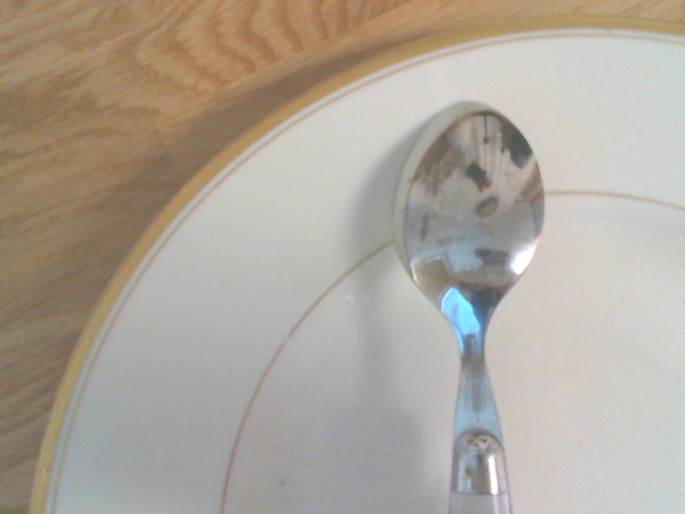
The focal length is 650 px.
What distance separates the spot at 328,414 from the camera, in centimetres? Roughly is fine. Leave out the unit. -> 17
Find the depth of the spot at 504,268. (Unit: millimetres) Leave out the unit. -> 148
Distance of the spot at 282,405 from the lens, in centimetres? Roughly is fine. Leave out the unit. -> 16
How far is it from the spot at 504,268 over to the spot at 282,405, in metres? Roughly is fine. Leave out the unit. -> 0.06
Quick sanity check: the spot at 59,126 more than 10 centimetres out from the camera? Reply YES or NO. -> YES
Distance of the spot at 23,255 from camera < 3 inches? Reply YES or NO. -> NO
